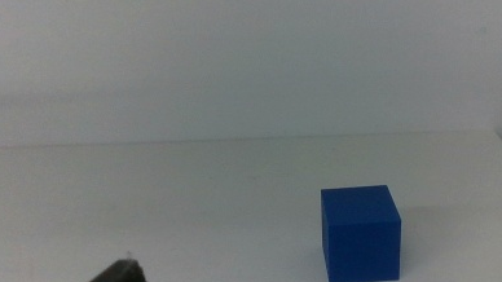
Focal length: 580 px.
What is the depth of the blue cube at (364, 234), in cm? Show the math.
True size: about 5.5 cm
Edge pixels: (322, 237), (402, 232)
Size in the image = sqrt((402 - 322)^2 + (237 - 232)^2) = 80 px
Distance from the camera = focal length * true size / size in the image = 580 * 5.5 / 80 = 39.9 cm
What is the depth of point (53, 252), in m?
0.465
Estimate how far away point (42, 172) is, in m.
0.597
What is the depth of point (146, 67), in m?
0.635
